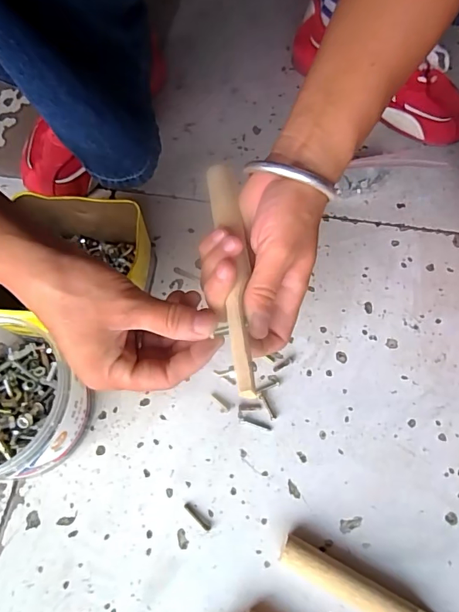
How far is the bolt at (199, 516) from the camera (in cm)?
34.3
